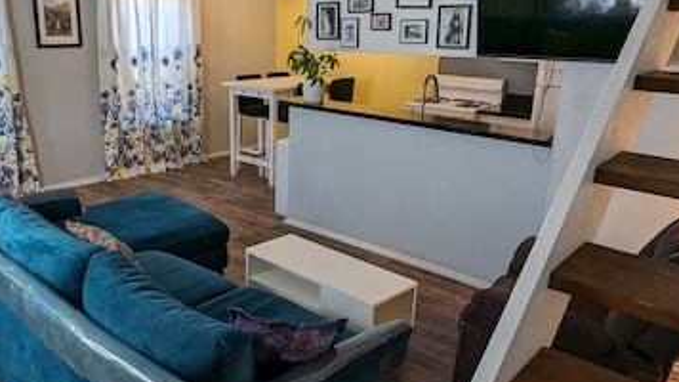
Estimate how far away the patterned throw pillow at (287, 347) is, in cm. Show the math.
Edge pixels: (228, 315), (345, 329)
Physical size ≈ 36.3 cm
Size in the image = √((345 − 228)² + (329 − 315)²) = 118 px
Focal length ≈ 570 px
Depth = focal length × physical size / size in the image = 570 × 36.3 / 118 = 175.3 cm
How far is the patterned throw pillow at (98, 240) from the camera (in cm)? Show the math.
Edge pixels: (64, 223), (136, 256)
Physical size ≈ 35.0 cm
Size in the image = √((136 − 64)² + (256 − 223)²) = 79 px
Depth = focal length × physical size / size in the image = 570 × 35.0 / 79 = 252.5 cm
